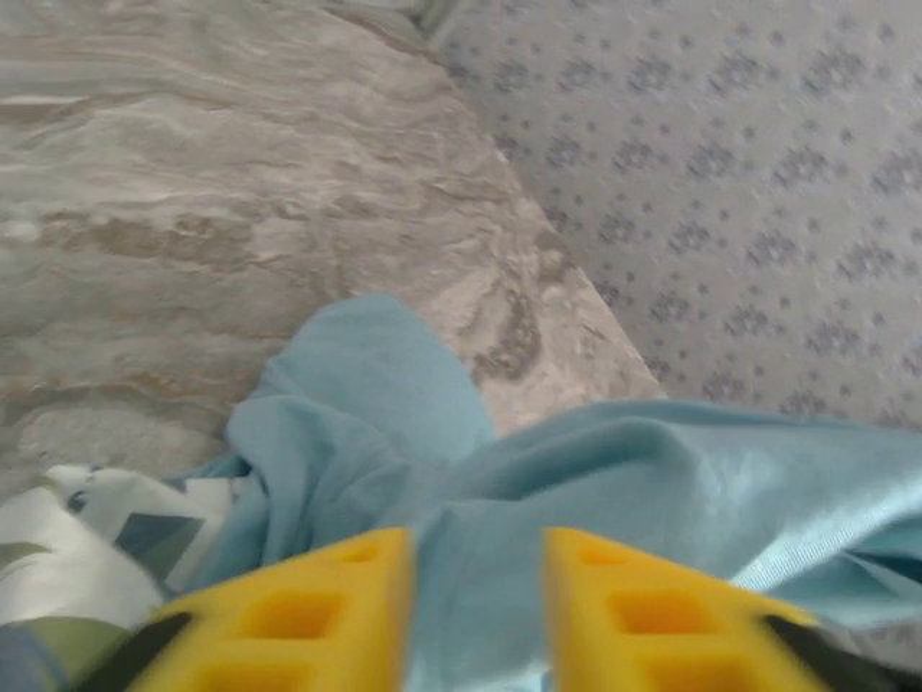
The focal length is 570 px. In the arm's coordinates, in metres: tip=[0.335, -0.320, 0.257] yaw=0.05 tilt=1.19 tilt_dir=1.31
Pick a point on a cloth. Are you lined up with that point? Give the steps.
Cloth: pixel (363, 431)
Going straight down, the gripper lands at: (148, 684)
Error right in the picture ~ 0.066 m
Error up in the picture ~ 0.128 m
Picture right, in the arm's axes = (cos(yaw), sin(yaw)) = (cos(0.05), sin(0.05)) = (0.999, 0.050)
Picture up, in the arm's axes = (-sin(yaw), cos(yaw)) = (-0.050, 0.999)
Move = error right * picture right + error up * picture up = 0.066 * (0.999, 0.050) + 0.128 * (-0.050, 0.999) = (0.060, 0.131) m
New position = tip + move = (0.335, -0.320) + (0.060, 0.131) = (0.395, -0.189) m
Distance to move = sqrt(0.060**2 + 0.131**2) = 0.144 m
Lined up (within 0.02 m)? 0.144 >= 0.02, so no
